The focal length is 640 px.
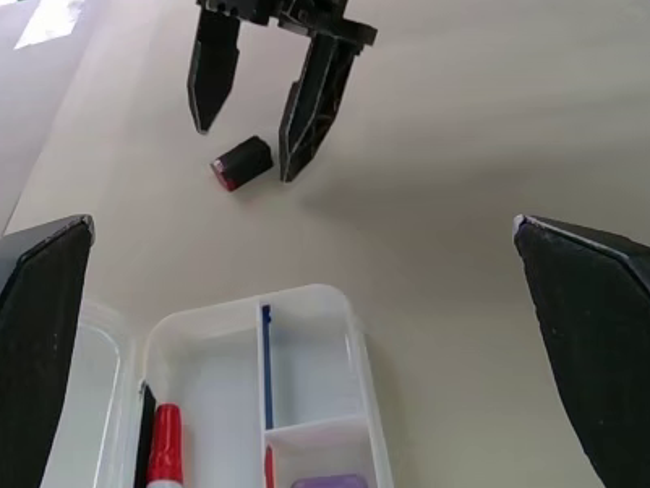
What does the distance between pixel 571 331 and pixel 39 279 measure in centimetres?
7.1

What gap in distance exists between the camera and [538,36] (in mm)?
383

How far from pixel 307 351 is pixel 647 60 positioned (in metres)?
0.239

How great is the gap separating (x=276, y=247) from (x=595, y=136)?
6.26 inches

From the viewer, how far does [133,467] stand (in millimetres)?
233

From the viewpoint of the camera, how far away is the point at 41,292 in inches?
3.02

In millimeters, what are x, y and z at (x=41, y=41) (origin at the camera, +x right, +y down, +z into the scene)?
(-260, -187, 555)

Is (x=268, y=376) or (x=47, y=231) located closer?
(x=47, y=231)

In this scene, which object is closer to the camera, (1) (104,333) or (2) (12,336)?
(2) (12,336)

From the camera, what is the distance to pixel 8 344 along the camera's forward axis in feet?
0.219

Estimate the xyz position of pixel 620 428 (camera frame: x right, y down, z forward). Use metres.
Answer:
(0.035, 0.022, 0.082)

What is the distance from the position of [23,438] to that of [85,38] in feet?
1.764

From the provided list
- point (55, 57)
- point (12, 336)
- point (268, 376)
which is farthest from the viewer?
point (55, 57)

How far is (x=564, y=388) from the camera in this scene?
9.4 centimetres

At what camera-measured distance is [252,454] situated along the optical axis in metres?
0.233

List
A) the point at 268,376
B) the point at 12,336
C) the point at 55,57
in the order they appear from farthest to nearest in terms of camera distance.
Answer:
the point at 55,57
the point at 268,376
the point at 12,336

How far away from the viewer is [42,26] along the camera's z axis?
1.902ft

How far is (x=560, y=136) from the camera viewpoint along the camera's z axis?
0.318m

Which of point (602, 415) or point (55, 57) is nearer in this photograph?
point (602, 415)

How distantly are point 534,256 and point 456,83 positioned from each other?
284 millimetres

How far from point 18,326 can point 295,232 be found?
240 millimetres

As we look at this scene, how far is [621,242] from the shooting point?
0.087 meters

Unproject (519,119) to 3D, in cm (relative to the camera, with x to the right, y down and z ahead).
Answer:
(9.8, -6.4, 33.4)
